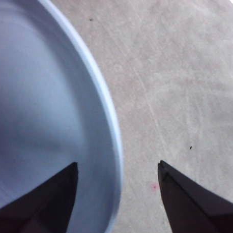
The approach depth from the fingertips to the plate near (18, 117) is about 0.052 m.
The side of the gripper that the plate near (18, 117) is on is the left.
